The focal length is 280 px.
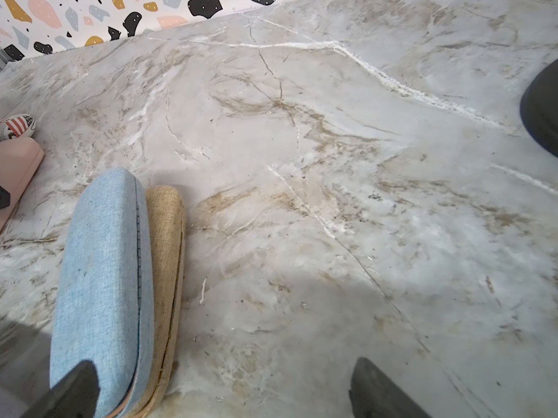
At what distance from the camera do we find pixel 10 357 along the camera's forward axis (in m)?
0.194

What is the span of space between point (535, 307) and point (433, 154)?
4.24 inches

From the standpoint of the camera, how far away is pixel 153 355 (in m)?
0.155

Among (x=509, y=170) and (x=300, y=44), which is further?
(x=300, y=44)

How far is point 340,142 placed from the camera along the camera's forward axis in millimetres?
261

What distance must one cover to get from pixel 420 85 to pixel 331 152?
0.099 m

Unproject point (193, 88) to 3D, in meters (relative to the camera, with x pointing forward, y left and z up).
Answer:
(0.343, 0.109, 0.141)

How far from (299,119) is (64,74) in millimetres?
447

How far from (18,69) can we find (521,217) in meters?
0.787

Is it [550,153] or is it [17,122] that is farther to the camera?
[17,122]

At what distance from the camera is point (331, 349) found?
0.582 feet

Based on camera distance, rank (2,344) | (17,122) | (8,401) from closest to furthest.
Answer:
(8,401) < (2,344) < (17,122)

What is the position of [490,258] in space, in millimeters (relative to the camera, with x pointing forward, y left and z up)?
(196, -122, -28)

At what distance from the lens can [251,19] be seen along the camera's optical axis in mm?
403

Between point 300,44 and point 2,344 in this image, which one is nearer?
point 2,344

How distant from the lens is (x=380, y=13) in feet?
1.147

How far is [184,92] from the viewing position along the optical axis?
342 mm

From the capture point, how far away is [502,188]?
0.218 meters

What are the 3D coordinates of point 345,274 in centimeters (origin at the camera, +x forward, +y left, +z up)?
(20.0, -4.1, -4.1)

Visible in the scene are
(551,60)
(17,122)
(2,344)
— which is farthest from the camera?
(17,122)

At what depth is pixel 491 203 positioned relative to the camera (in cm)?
21.4

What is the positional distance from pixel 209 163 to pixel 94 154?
0.162m

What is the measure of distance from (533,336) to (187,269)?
206 mm
